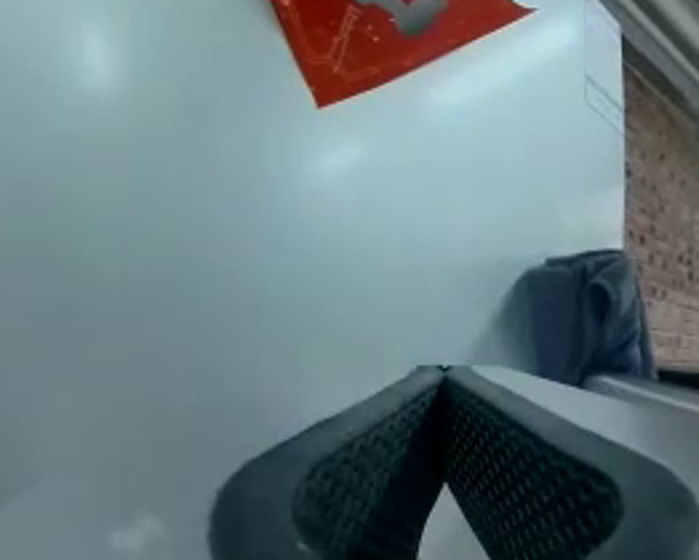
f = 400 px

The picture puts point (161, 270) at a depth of 0.150 metres.
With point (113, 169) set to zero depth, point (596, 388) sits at 0.052 metres.
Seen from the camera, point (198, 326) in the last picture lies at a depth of 0.156 metres.
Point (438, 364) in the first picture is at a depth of 0.198 metres.
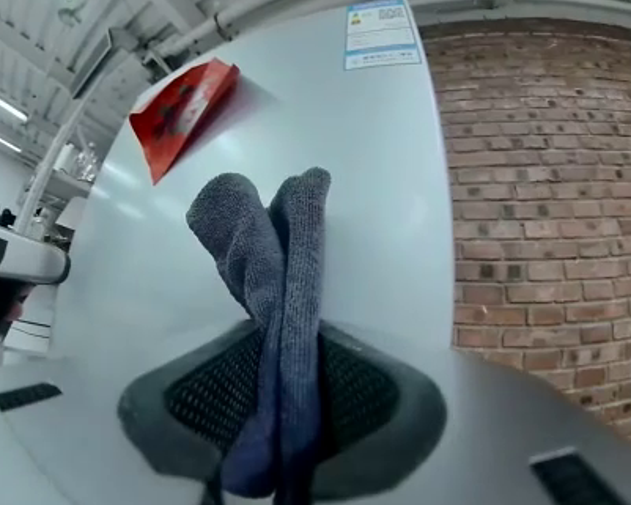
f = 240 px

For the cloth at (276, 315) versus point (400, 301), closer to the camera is the cloth at (276, 315).
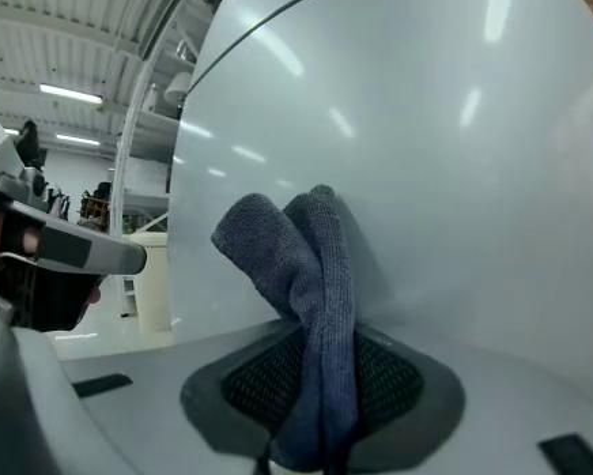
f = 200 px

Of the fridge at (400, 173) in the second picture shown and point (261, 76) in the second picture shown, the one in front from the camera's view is the fridge at (400, 173) in the second picture shown.
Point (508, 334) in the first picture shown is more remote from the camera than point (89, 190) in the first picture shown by 0.079 metres.
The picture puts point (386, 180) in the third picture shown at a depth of 0.104 metres.
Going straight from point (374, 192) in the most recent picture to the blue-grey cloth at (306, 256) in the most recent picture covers 0.052 metres.
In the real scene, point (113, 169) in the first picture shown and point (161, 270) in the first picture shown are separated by 0.041 metres, point to point.
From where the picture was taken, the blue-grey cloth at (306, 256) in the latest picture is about 0.105 metres away.
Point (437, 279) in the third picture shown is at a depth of 0.090 metres.
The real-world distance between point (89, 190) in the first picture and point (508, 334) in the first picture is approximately 0.207 metres.
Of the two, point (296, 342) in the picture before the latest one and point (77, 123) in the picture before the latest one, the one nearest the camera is point (296, 342) in the picture before the latest one.
